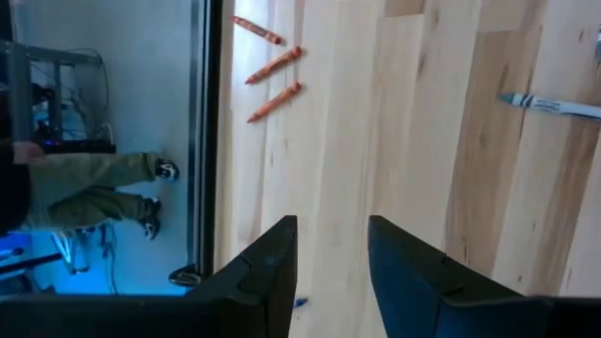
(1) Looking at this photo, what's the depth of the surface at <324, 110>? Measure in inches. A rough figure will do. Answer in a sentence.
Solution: In camera coordinates, the surface at <324, 110> has a depth of 14 in.
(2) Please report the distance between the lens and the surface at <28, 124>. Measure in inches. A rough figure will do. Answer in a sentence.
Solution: The surface at <28, 124> has a depth from the camera of 94 in.
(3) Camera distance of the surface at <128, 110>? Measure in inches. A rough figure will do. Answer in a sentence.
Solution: The estimated depth of the surface at <128, 110> from the camera is 98 in.
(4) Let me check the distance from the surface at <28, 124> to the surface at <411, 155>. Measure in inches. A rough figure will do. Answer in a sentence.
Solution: The actual distance between the surface at <28, 124> and the surface at <411, 155> is close to 117 in.
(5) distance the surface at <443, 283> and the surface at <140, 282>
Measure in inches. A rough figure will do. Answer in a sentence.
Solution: The distance of the surface at <443, 283> from the surface at <140, 282> is about 119 in.
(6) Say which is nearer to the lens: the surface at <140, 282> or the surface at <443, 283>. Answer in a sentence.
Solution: From the camera's viewpoint, the closer of the surface at <140, 282> and the surface at <443, 283> is the surface at <443, 283>.
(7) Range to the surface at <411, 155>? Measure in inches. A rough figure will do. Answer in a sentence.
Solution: The camera sees the surface at <411, 155> at a depth of 12 in.
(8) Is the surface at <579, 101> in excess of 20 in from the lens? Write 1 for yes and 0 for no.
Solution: 0
